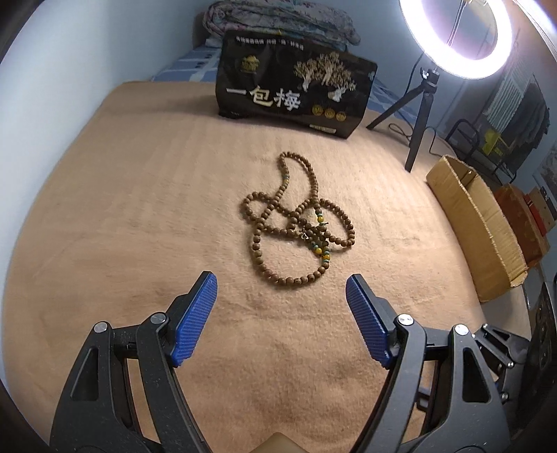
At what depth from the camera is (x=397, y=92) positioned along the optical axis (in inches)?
55.05

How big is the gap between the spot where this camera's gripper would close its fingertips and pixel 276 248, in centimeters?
5.9

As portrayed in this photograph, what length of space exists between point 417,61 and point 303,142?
5.879 feet

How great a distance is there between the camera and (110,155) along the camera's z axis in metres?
0.208

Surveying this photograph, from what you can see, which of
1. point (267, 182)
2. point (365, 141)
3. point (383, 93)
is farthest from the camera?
point (383, 93)

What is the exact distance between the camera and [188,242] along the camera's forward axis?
0.173m

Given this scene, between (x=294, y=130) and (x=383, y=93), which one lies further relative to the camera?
(x=383, y=93)

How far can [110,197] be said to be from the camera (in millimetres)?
175

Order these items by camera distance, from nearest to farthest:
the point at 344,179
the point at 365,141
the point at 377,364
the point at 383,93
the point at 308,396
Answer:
the point at 308,396 → the point at 377,364 → the point at 344,179 → the point at 365,141 → the point at 383,93

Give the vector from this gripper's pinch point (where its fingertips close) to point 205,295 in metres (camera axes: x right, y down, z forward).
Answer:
(-0.036, 0.003, -0.032)

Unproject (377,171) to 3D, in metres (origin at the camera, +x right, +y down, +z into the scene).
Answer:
(0.153, -0.075, 0.302)

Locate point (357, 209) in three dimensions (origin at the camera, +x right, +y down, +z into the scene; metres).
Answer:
(0.093, -0.013, 0.241)

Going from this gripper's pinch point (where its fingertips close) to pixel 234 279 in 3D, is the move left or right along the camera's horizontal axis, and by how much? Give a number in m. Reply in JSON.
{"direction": "left", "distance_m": 0.035}

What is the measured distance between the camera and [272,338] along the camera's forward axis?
0.469 feet

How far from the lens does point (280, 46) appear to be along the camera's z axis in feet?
0.745

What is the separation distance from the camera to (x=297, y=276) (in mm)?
177

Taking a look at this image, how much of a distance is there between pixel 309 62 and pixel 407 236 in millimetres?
271

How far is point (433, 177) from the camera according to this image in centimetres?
30.8

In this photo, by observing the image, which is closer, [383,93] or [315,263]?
[315,263]

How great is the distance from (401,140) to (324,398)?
0.500 metres

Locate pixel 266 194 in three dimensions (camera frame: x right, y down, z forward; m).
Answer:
(-0.012, -0.026, 0.218)

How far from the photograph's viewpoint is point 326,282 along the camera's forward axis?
0.179 meters

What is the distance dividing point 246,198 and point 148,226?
10.0cm

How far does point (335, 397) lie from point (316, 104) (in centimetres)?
35.7

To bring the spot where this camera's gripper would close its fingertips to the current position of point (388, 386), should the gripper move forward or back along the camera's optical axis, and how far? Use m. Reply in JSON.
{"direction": "back", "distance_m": 0.087}

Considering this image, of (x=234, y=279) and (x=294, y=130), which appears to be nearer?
(x=234, y=279)

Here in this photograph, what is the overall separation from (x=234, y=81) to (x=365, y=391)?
0.396 meters
